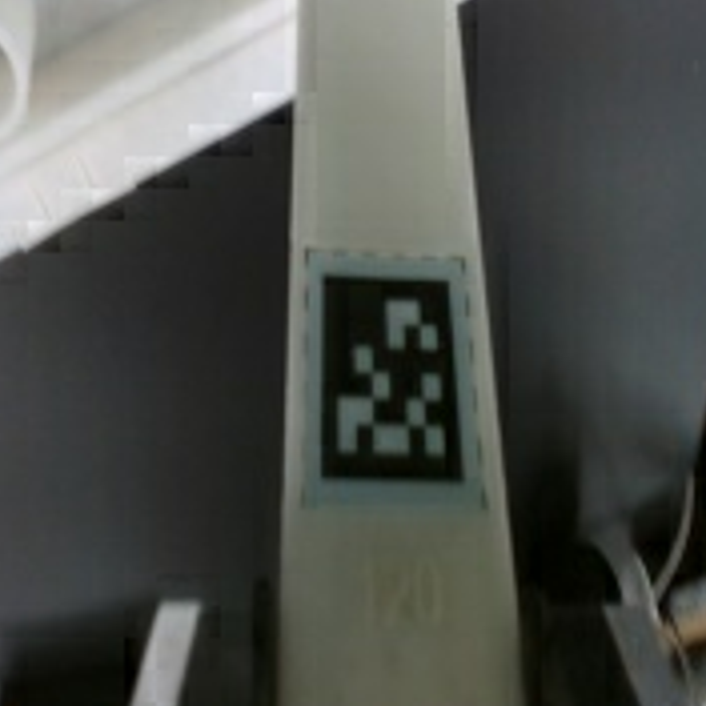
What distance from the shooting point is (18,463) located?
0.373 meters

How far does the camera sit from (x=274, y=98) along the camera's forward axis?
0.256 meters

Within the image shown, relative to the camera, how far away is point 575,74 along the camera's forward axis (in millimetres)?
325

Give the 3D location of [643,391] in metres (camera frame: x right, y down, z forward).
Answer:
(0.219, 0.016, 0.479)

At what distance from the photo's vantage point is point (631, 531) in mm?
583

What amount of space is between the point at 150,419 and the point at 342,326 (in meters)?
0.317

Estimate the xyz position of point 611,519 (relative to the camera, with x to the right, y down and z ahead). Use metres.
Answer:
(0.228, 0.082, 0.564)

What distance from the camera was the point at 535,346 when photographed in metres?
0.424

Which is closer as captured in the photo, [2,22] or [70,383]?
[2,22]

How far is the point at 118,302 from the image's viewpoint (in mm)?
333

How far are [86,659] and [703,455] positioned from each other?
1.813 feet

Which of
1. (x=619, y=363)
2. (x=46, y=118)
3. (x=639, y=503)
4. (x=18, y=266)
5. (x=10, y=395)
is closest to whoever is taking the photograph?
(x=46, y=118)

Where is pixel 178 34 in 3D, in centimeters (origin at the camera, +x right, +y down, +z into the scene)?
(-6.7, -6.9, 24.2)

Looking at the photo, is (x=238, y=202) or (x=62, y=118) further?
(x=238, y=202)

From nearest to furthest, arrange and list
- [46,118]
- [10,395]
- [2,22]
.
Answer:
[2,22], [46,118], [10,395]

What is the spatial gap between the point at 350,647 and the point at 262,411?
32.8cm

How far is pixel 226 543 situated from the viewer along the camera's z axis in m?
0.458

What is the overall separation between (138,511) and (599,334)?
31.6 cm

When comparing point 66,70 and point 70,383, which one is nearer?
point 66,70

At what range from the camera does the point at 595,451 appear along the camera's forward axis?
505 millimetres

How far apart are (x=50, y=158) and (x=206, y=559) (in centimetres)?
24.6

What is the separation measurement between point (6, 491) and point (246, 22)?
24.7 centimetres

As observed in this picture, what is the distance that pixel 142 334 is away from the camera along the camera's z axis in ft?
1.138
